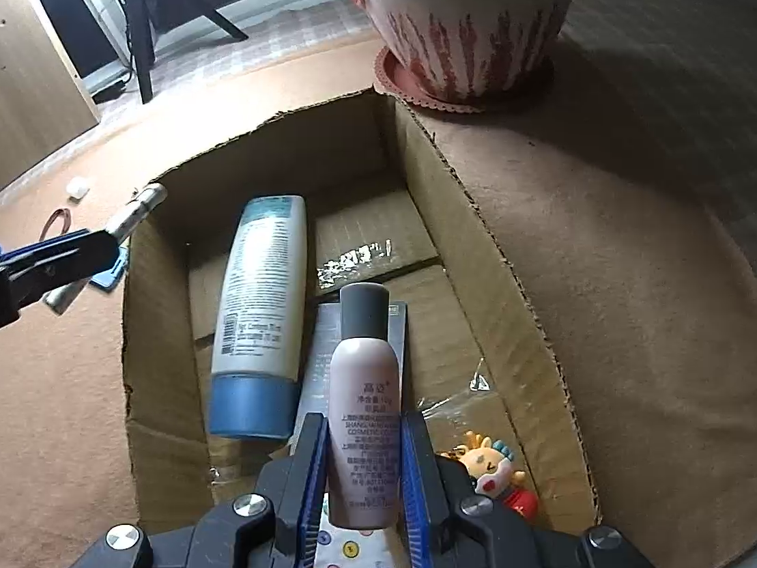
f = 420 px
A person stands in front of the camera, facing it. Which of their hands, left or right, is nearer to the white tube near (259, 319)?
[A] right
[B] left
[A]

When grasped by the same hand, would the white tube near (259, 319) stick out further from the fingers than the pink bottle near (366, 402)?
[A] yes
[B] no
[A]

